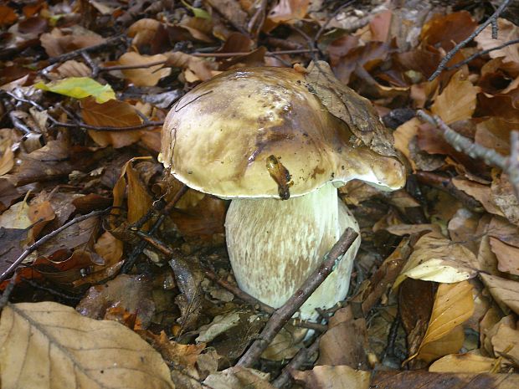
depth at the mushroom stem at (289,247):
12.6 inches
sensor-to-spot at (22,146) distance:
15.9 inches
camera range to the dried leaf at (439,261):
13.3 inches
